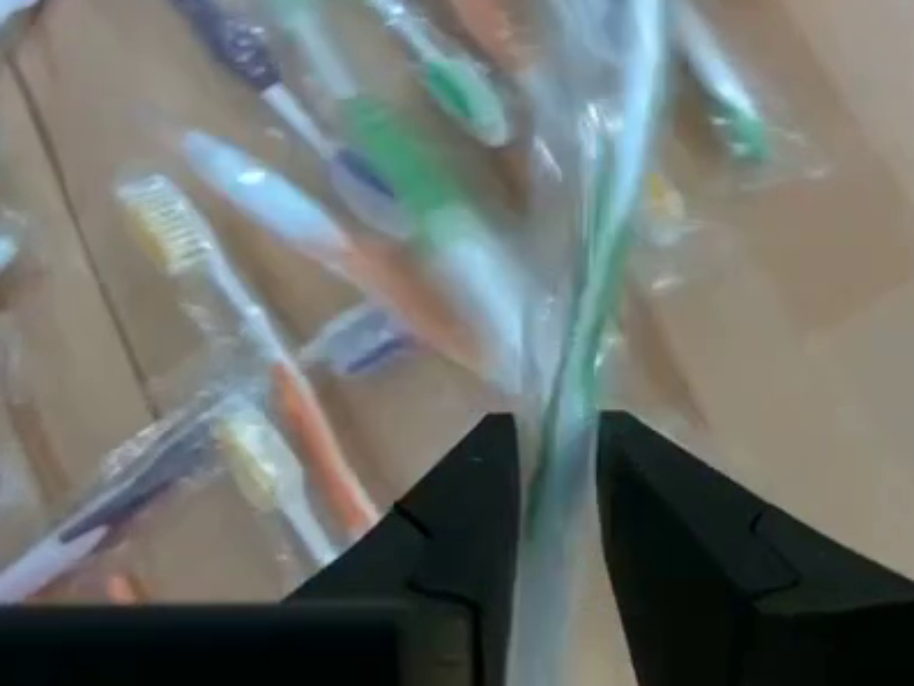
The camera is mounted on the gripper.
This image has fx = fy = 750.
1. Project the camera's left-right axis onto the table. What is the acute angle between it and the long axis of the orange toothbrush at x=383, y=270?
about 35°
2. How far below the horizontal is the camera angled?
about 76°
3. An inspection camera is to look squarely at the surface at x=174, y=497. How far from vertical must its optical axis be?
about 0°
